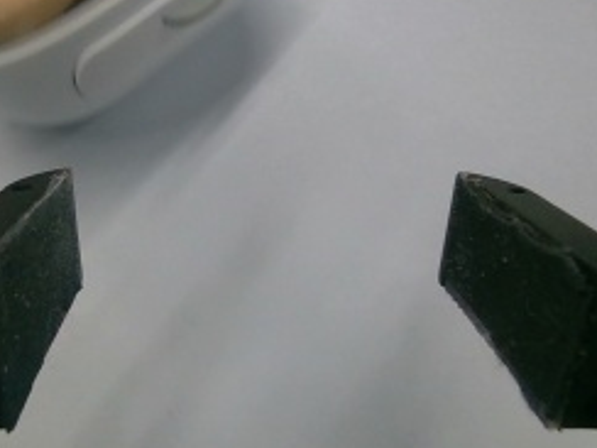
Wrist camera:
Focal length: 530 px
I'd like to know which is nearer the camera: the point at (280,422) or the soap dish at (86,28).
soap dish at (86,28)

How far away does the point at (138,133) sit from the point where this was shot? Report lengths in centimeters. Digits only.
19.4

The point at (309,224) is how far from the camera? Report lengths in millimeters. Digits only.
191

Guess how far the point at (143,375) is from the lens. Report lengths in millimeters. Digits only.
165

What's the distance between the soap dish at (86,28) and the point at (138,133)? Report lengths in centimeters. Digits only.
6.0

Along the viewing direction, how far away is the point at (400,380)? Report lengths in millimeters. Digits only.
178

